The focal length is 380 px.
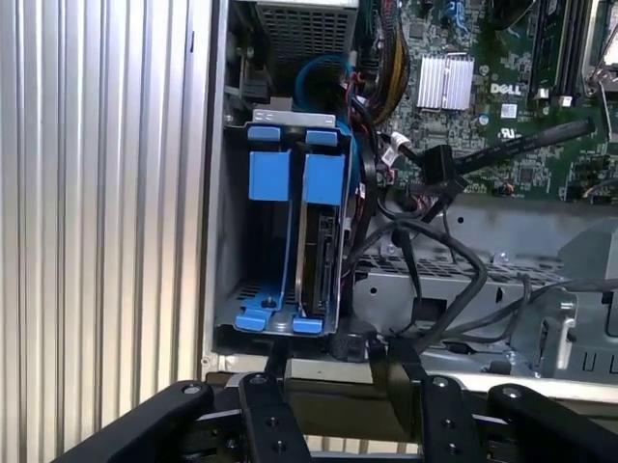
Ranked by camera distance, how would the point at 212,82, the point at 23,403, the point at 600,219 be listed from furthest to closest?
1. the point at 23,403
2. the point at 600,219
3. the point at 212,82

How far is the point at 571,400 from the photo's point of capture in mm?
203

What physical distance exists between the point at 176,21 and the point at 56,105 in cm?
13.8

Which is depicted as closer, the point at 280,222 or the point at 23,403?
the point at 280,222

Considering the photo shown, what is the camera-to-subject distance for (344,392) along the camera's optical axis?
8.03 inches

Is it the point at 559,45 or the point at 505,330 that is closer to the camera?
the point at 505,330

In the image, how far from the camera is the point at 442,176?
14.6cm

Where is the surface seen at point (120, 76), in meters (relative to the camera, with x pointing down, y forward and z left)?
(-0.148, 0.353, 0.177)

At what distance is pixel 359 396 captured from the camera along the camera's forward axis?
0.669 feet

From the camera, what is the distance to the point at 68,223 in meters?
0.366

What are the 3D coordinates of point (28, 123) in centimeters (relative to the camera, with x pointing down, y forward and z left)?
(-10.6, 35.8, 26.7)

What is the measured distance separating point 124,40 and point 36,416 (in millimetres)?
385

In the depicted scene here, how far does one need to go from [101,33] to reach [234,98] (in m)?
0.232

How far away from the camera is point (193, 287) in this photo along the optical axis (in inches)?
14.65

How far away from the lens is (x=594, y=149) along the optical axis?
1.082 ft

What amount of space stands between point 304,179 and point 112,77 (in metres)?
0.262

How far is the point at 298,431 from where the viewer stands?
8.6 centimetres

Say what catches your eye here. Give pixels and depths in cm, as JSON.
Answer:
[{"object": "black plug", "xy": [440, 162], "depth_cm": 14.6}]
